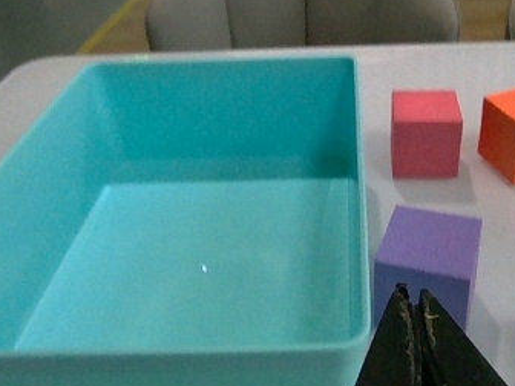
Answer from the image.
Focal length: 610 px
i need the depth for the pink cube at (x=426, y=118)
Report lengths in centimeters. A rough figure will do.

around 52 cm

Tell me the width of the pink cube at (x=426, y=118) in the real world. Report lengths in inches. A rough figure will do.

around 2 in

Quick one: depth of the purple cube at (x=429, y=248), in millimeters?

around 373 mm

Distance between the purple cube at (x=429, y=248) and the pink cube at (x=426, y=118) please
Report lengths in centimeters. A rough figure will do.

around 17 cm

